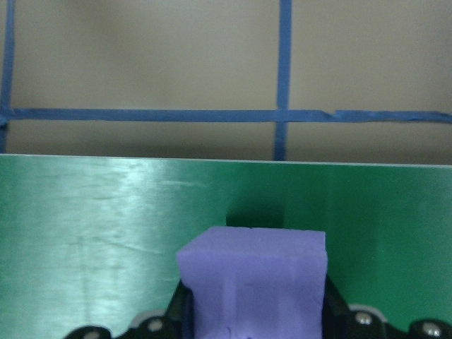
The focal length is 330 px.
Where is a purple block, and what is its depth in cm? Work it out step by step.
Location: (255, 279)
Opposite edges: (183, 282), (324, 282)
Span in pixels = 324 - 183 = 141 px
Physical span ≈ 5.9 cm
Distance from the camera = focal length · physical span / span in pixels = 330 · 5.9 / 141 = 13.8 cm
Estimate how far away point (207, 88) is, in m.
0.274
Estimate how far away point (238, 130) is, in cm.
27.1
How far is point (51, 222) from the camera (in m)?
0.213
